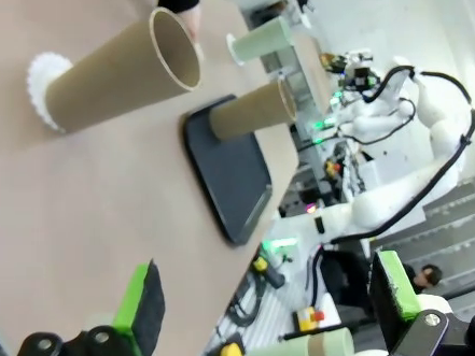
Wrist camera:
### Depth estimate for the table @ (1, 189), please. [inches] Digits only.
12.2

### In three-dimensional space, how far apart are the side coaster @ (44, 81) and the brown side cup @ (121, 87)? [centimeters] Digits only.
11.8

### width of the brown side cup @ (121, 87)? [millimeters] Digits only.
74

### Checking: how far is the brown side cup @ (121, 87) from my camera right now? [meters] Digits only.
0.355

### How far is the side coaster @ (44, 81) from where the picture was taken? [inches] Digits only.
15.8

